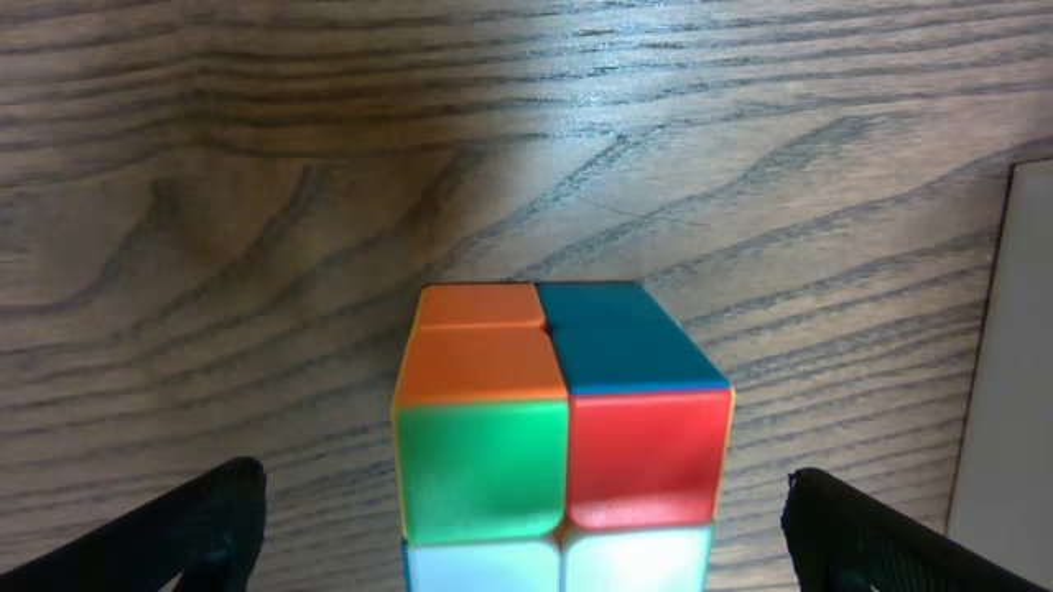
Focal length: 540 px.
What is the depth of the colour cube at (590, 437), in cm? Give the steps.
Real size ~ 4.9 cm
Edges: (395, 437), (726, 437)
Apparent size = 726 - 395 = 331 px
Depth = focal length * real size / apparent size = 540 * 4.9 / 331 = 8.0 cm
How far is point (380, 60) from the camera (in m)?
0.10
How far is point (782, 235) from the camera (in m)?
0.12
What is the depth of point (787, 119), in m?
0.12
